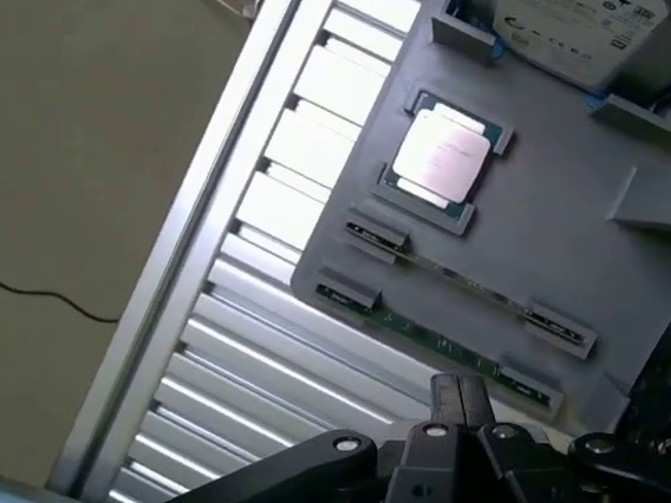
For horizontal centring in the image, the grey parts holder at <541, 247> has to move to the left.
Along the image's vertical axis, the processor chip at <441, 154> is displaced from the grey parts holder at <541, 247> in this direction: up.
